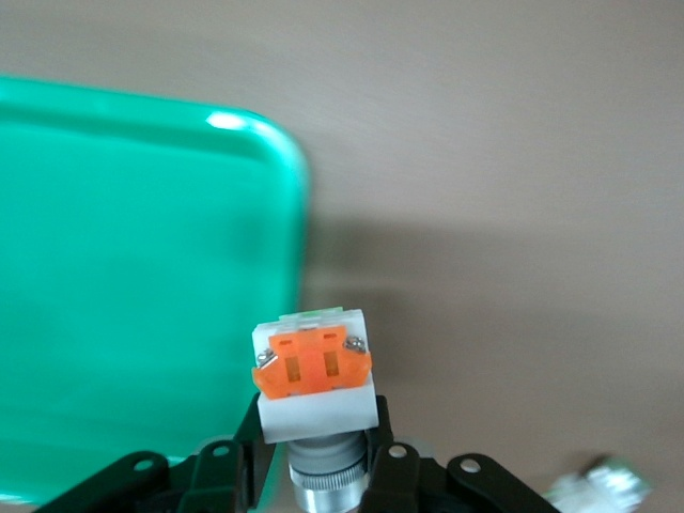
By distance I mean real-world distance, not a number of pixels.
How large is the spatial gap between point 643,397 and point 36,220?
0.410 m

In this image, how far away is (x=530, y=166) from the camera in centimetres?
24.5

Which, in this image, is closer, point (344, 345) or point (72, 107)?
point (344, 345)

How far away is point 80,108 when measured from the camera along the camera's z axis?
8.95 inches

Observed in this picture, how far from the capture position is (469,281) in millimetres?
260

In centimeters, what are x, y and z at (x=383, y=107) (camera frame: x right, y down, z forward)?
(2.2, -9.0, 24.1)

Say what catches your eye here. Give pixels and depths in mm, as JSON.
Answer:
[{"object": "orange block", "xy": [312, 374], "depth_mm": 127}]

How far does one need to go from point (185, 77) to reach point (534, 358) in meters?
0.278

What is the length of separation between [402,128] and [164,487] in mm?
209

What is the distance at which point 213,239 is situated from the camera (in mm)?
259

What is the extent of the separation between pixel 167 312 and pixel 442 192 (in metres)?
0.192

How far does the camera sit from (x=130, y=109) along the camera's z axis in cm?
22.6

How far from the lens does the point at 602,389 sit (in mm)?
271

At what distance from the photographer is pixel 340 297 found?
0.265m

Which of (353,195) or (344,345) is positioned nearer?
(344,345)

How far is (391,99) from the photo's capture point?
9.44 inches

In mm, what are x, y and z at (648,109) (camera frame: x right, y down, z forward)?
(174, -87, 235)

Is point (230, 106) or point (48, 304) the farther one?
point (48, 304)
